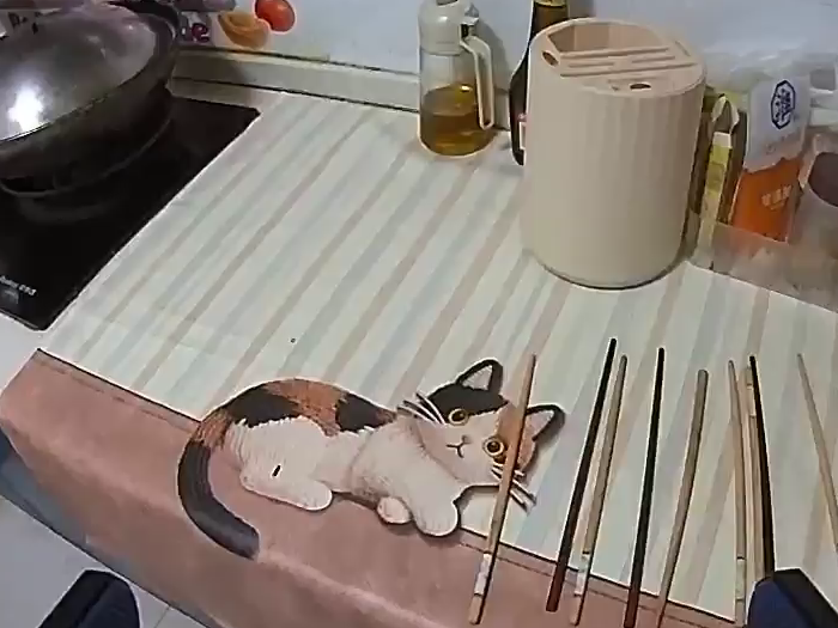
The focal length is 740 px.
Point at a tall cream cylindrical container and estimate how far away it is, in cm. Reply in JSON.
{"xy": [612, 90], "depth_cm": 51.9}
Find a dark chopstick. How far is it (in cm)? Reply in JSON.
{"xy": [558, 575], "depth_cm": 49.1}
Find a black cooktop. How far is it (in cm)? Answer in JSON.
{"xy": [19, 247], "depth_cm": 75.1}
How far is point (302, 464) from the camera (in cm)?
56.2
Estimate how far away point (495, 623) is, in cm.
47.5
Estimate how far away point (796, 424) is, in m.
0.56
